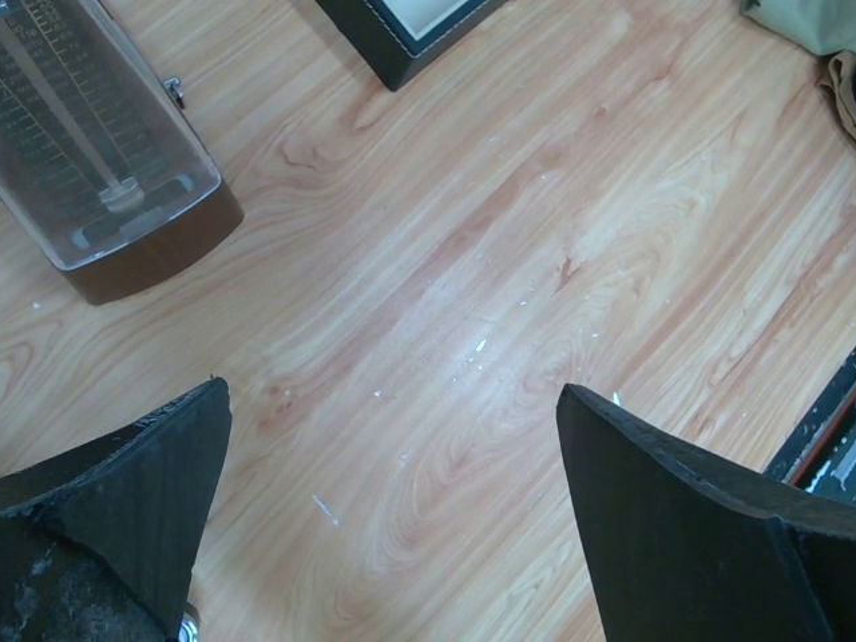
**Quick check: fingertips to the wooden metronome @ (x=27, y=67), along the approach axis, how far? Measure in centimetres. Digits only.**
6

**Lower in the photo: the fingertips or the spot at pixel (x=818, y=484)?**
the spot at pixel (x=818, y=484)

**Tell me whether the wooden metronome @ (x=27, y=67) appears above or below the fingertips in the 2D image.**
above

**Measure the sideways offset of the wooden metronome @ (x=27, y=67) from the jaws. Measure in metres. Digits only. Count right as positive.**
-0.09

